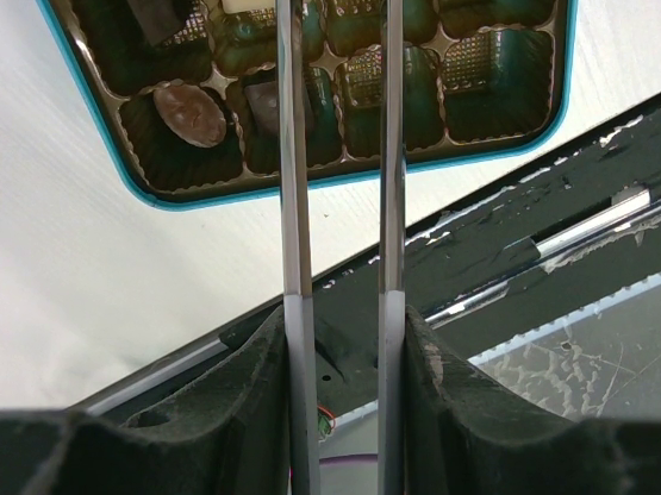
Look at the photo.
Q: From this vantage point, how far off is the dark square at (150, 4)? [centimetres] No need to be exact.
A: About 20 centimetres.
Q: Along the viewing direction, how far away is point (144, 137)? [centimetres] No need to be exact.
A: About 22 centimetres.
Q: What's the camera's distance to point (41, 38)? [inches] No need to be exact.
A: About 9 inches.
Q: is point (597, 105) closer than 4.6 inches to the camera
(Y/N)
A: N.
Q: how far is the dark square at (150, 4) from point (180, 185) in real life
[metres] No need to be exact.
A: About 0.07 metres.
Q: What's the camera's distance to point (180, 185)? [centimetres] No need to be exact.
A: About 23 centimetres.
